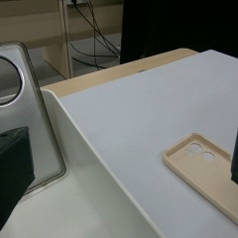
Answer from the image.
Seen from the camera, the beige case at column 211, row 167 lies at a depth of 0.288 m.
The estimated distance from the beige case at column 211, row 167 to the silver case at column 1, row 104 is 0.269 m.
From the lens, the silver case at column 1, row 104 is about 0.224 m away.
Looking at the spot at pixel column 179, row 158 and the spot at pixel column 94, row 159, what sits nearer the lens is the spot at pixel column 94, row 159.
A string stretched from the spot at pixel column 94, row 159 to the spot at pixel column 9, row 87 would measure 1.805 m.
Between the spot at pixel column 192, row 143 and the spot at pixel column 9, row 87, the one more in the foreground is the spot at pixel column 192, row 143.
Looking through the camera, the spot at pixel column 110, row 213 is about 0.196 m away.
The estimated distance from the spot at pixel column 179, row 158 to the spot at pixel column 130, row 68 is 0.347 m.
